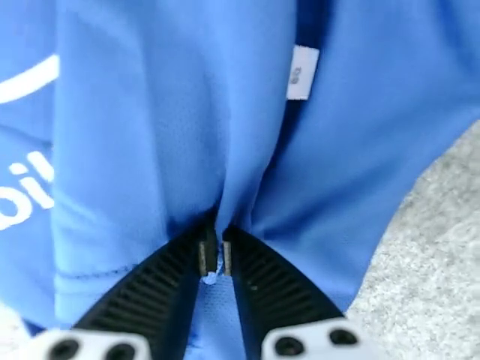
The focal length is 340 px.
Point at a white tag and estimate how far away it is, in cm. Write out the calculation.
Position in the image: (302, 73)
Opposite edges: (298, 100), (307, 46)
Apparent size = √((307 − 298)² + (100 − 46)²) = 55 px
Actual size ≈ 1.6 cm
Depth = focal length × actual size / apparent size = 340 × 1.6 / 55 = 9.9 cm
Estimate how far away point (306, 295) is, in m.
0.090
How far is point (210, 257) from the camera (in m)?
0.119
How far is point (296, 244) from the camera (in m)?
0.131
